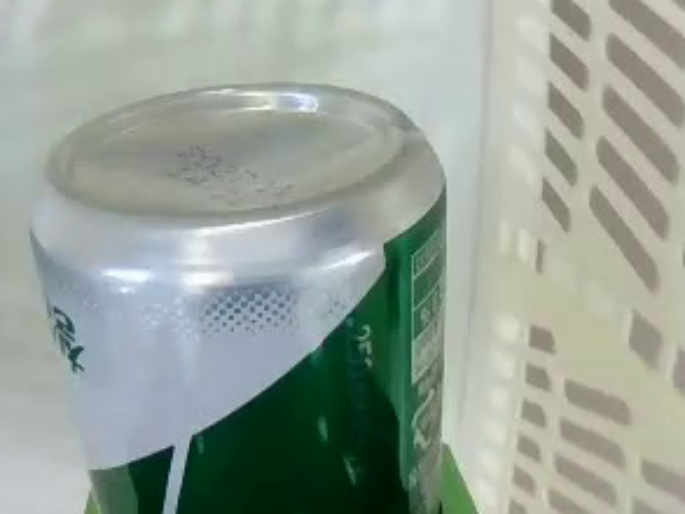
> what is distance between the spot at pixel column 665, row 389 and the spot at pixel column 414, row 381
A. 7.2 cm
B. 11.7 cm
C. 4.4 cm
B.
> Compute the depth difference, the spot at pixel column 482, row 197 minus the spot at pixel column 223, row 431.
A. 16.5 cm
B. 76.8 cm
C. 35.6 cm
A.
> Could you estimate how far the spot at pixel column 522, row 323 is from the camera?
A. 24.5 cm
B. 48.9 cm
A.
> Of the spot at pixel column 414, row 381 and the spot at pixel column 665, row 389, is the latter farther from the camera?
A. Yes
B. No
A.
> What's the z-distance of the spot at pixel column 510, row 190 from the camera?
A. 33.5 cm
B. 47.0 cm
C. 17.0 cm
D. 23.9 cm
D.
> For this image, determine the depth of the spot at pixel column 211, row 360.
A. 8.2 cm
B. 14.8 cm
A.
